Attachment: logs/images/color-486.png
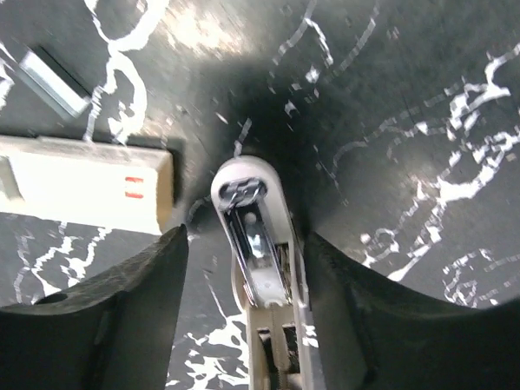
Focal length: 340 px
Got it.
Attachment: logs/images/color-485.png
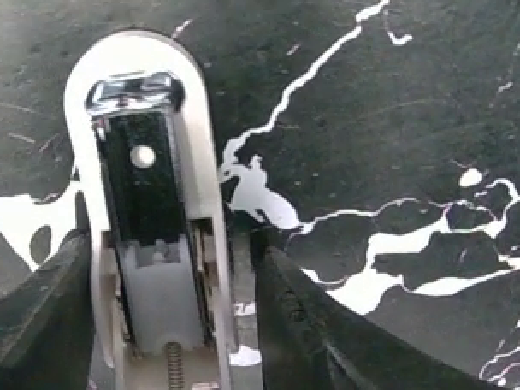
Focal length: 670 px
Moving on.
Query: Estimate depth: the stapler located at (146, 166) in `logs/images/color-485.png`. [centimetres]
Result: Somewhere near 12 centimeters.
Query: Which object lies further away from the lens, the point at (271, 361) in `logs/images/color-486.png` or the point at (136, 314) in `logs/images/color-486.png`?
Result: I'd go with the point at (271, 361) in `logs/images/color-486.png`.
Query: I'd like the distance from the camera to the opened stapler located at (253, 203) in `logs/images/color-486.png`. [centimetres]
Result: 13 centimeters, roughly.
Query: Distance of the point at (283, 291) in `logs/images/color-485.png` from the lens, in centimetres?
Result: It's roughly 11 centimeters from the lens.
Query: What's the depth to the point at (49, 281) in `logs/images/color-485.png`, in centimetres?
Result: Maybe 11 centimeters.
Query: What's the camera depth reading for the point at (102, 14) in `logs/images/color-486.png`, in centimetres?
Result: About 11 centimeters from the camera.
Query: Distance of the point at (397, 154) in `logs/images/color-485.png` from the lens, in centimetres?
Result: It's roughly 15 centimeters from the lens.
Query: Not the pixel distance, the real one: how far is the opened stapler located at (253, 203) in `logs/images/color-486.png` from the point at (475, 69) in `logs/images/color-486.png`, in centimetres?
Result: Looks like 9 centimeters.
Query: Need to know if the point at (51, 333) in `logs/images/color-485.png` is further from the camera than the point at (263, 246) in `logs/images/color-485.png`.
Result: no
